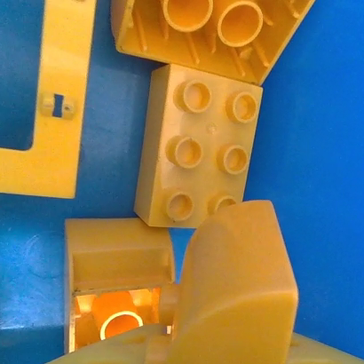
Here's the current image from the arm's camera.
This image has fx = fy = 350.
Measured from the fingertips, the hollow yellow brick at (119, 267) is 3.6cm away.
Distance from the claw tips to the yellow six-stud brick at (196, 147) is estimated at 5.7cm.
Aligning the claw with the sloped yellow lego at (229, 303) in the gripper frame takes 0.3cm to the right and 3.7cm up.
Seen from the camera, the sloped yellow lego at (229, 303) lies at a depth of 5.2cm.
